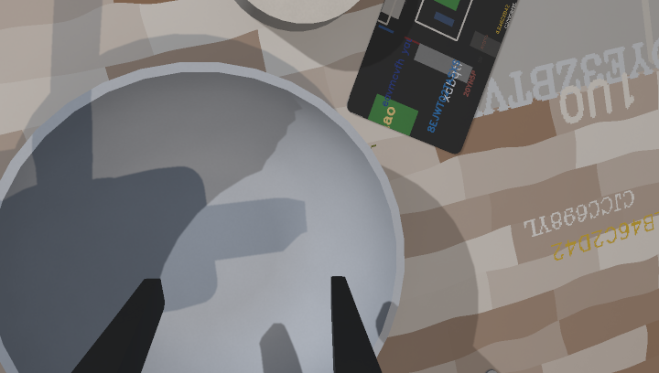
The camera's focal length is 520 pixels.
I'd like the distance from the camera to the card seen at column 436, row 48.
Around 21.3 cm.

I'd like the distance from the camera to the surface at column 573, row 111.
Around 23.3 cm.

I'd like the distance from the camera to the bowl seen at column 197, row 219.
Around 19.6 cm.

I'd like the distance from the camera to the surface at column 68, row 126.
Around 15.6 cm.

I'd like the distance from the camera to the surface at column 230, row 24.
Around 19.4 cm.

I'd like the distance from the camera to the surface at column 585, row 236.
Around 24.2 cm.

